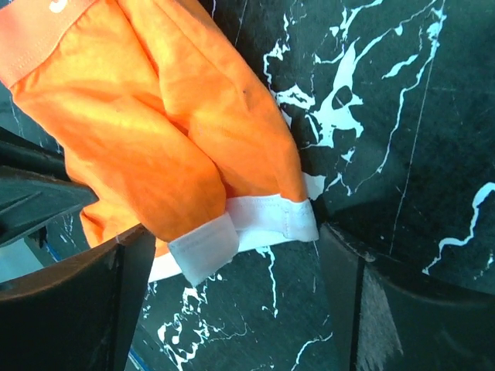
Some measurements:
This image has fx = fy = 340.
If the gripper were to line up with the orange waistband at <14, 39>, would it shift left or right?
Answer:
left
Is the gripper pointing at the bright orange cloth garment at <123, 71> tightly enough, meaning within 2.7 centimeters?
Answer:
no
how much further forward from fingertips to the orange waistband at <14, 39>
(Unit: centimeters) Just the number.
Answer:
8.6
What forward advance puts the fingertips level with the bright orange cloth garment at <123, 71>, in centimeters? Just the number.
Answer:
6.8
